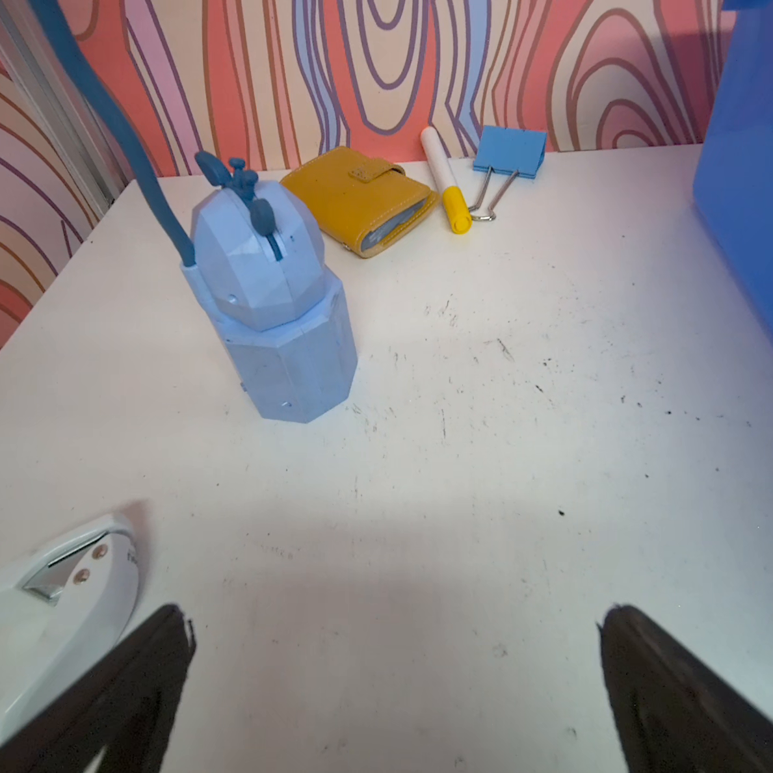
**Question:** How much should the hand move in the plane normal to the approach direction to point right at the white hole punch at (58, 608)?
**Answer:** 11.8 cm left, 4.7 cm down

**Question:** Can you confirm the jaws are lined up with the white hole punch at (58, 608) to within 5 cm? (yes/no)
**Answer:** no

